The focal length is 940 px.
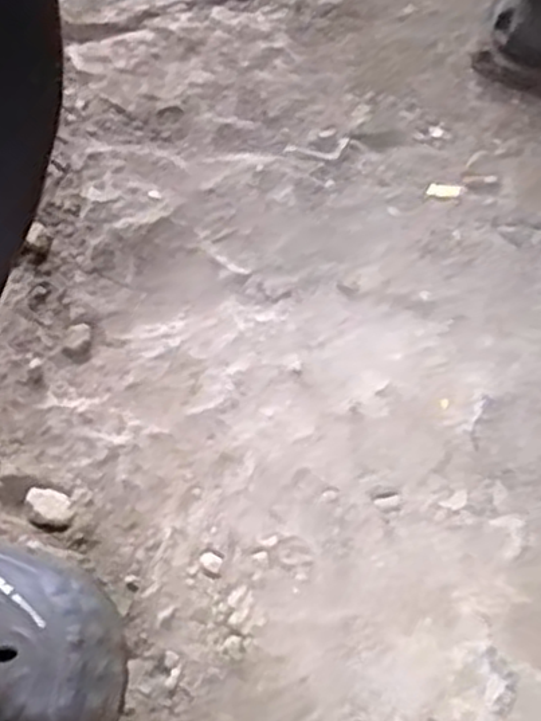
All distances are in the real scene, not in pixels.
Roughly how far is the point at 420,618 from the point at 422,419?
13.0 centimetres

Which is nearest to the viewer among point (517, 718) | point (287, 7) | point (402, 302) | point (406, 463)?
point (517, 718)

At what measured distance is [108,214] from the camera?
67.9 cm

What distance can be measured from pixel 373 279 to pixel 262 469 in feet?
0.593

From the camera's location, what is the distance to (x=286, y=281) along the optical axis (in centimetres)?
68.7

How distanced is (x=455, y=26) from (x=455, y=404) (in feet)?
1.338

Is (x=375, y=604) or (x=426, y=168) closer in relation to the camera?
(x=375, y=604)

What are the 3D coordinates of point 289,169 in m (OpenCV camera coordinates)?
(0.014, -0.151, 0.743)

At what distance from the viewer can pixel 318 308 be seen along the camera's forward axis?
67.7cm

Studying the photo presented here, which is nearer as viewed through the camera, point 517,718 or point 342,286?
point 517,718

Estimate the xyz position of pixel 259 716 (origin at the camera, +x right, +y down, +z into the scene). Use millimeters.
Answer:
(-7, 190, 517)

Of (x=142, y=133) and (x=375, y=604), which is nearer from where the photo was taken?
(x=375, y=604)

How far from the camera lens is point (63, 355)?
0.627 metres

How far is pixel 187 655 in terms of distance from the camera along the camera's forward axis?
52.7 cm

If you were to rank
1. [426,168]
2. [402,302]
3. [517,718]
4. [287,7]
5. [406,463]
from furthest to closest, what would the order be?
[287,7] → [426,168] → [402,302] → [406,463] → [517,718]

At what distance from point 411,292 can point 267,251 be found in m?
0.107

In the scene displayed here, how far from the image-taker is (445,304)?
0.692 meters

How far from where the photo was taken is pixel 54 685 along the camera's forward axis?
1.456 feet

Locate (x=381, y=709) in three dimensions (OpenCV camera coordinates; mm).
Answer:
(58, 188, 530)

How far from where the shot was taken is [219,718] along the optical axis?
51.2cm

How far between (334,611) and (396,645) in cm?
3.8

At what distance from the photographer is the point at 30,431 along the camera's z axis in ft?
1.933

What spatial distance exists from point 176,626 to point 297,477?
0.122 metres
